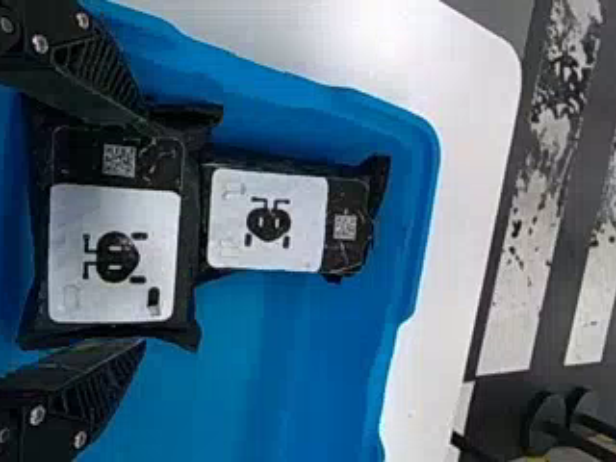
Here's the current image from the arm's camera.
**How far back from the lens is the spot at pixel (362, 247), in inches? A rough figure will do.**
10 inches

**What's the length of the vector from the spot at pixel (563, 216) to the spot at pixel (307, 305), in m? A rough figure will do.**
2.02 meters

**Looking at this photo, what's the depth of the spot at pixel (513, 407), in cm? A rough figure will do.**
196 centimeters

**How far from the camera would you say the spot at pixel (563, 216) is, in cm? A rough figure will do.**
194 centimeters

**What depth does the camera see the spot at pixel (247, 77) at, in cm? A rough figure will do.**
19 centimeters

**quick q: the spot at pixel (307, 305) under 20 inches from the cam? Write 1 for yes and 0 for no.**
1

